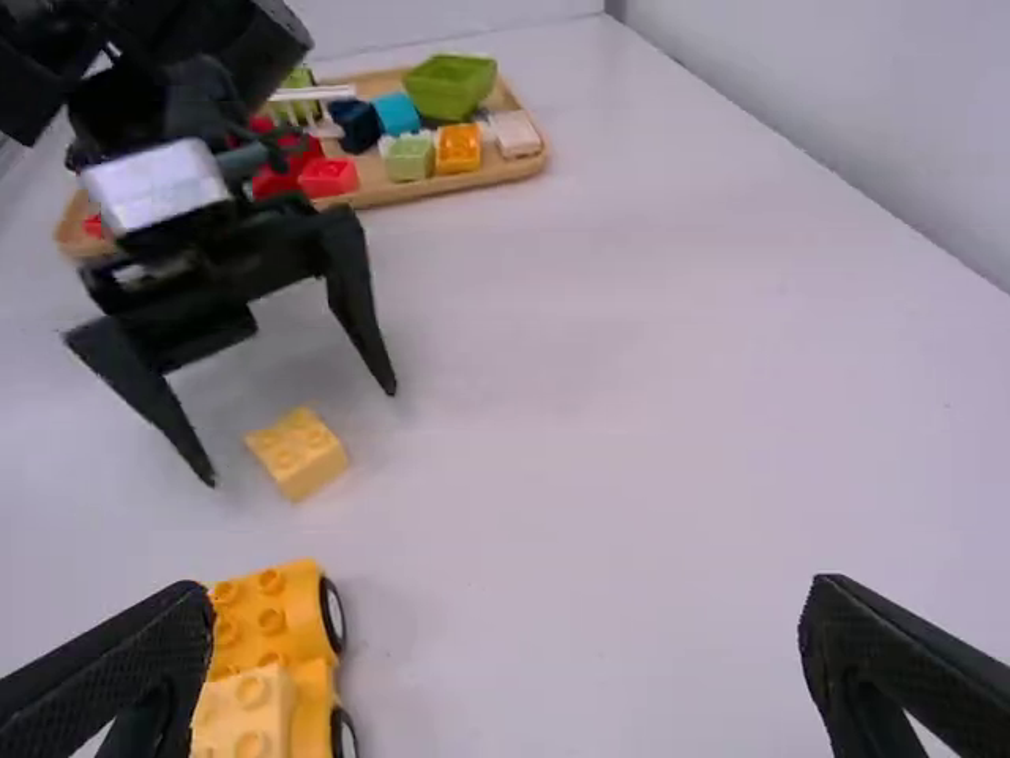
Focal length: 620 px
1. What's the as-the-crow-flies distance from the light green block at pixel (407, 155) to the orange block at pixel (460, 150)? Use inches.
Straight line: 1.6 in.
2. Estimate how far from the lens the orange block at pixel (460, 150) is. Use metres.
Roughly 0.480 m.
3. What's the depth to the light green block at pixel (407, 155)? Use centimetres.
Its depth is about 47.3 cm.
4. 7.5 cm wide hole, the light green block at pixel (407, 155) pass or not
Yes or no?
Yes.
